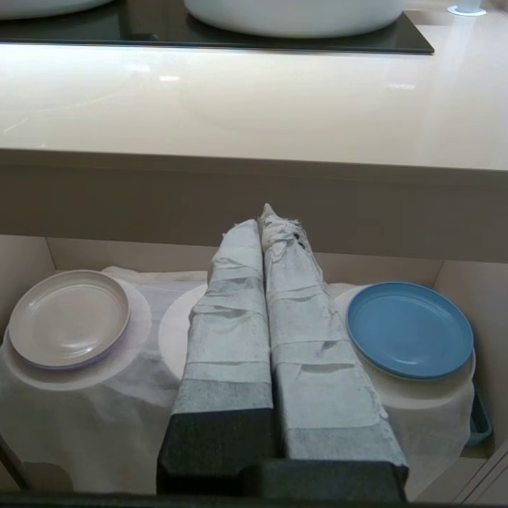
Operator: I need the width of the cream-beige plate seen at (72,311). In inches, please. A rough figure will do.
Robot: 7 inches
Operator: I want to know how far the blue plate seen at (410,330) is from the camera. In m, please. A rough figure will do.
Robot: It's roughly 0.74 metres from the lens.
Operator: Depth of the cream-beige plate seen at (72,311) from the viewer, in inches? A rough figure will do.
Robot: Approximately 30 inches.
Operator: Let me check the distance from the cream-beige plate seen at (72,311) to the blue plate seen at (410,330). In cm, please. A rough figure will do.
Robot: It comes to 56 centimetres.
